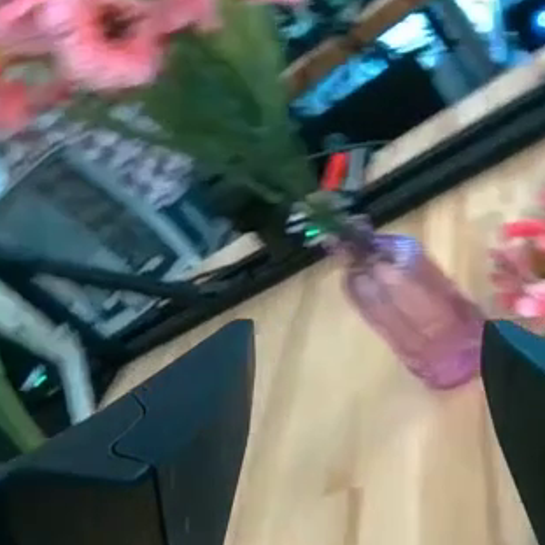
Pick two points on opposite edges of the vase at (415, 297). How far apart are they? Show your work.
Actual size ~ 5.6 cm
Edge pixels: (379, 331), (442, 273)
Size in pixels = sqrt((442 - 379)**2 + (331 - 273)**2) = 86 px
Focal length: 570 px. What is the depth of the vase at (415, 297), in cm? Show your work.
Distance = focal length * actual size / size in pixels = 570 * 5.6 / 86 = 37.1 cm
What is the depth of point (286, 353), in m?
0.566
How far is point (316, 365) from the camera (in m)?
0.514
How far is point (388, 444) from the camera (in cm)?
38.7
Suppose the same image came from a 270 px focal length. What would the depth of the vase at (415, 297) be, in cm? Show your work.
Distance = focal length * actual size / size in pixels = 270 * 5.6 / 86 = 17.6 cm
